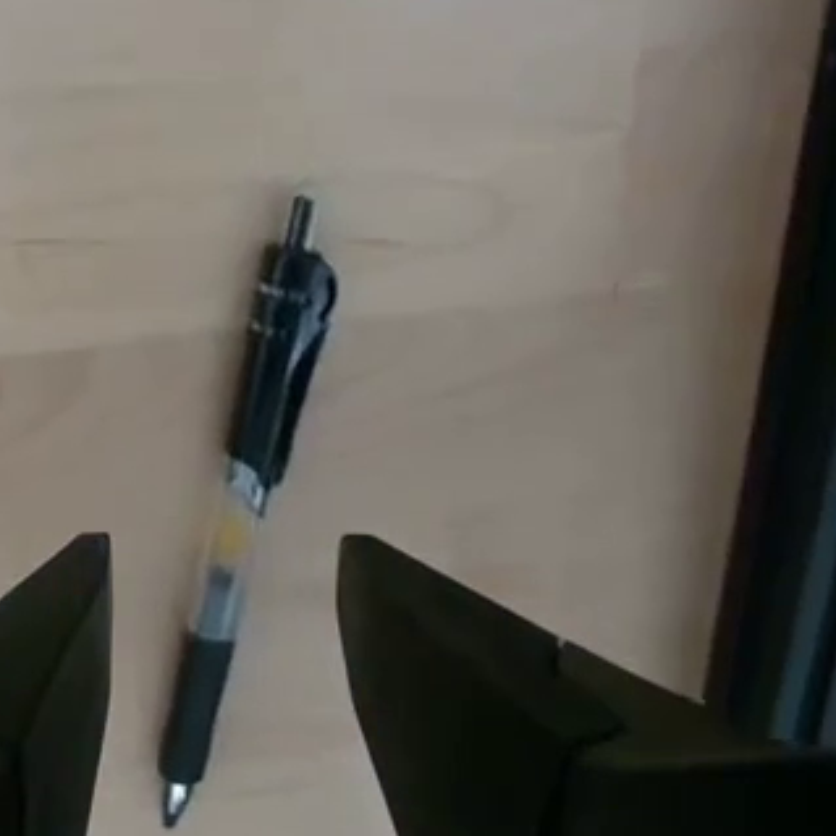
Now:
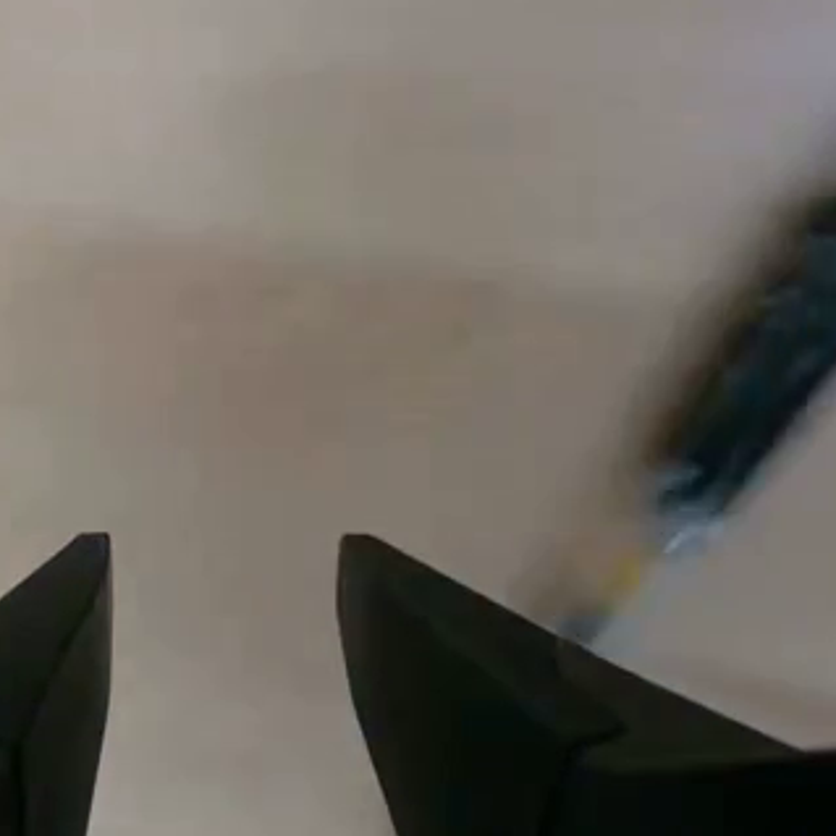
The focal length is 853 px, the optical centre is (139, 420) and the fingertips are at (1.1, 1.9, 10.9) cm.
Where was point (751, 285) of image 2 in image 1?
[242, 317]
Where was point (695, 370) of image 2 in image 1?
[232, 378]
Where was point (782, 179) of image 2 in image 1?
[242, 242]
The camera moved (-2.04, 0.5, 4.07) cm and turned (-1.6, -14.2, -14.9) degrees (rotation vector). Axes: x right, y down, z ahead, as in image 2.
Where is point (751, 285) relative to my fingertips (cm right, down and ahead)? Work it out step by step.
Same point in image 1: (242, 317)
Lens distortion: small
Without the rotation = (242, 317) rotated by (1.6, 14.2, 14.9) degrees = (495, 346)
Parallax in x = 495 − 751 = -256 px
Pixels from centre = 495 − 139 = 356 px
Depth = (focal length × move right − pixels from centre × move ahead) / parallax = (853 × (-2.04) − 356 × 4.07) / (-256) = (-1740.12 − 1448.92) / (-256) = -3189.04 / (-256) = 12.5 cm
Right of the camera = (x − centre x) × depth / focal length = (751 − 139) × 12.5 / 853 = 9.0 cm
Down from the camera = (y − centre y) × depth / focal length = (285 − 420) × 12.5 / 853 = -2.0 cm
Offset = (right, down, depth) − fingertips = (9.0, -2.0, 12.5) − (1.1, 1.9, 10.9) = (7.9, -3.9, 1.6) cm
If I closed now, would that point be between the fingertips? no
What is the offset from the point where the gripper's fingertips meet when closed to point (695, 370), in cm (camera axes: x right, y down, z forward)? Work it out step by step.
Same point in image 1: (232, 378)
Lens distortion: small
Without the rotation = (232, 378) rotated by (1.6, 14.2, 14.9) degrees = (466, 406)
Parallax in x = 466 − 695 = -229 px
Pixels from centre = 466 − 139 = 327 px
Depth = (focal length × move right − pixels from centre × move ahead) / parallax = (853 × (-2.04) − 327 × 4.07) / (-229) = (-1740.12 − 1330.89) / (-229) = -3071.01 / (-229) = 13.4 cm
Right of the camera = (x − centre x) × depth / focal length = (695 − 139) × 13.4 / 853 = 8.7 cm
Down from the camera = (y − centre y) × depth / focal length = (370 − 420) × 13.4 / 853 = -0.8 cm
Offset = (right, down, depth) − fingertips = (8.7, -0.8, 13.4) − (1.1, 1.9, 10.9) = (7.6, -2.7, 2.5) cm
If I closed now, would that point be between the fingertips? no
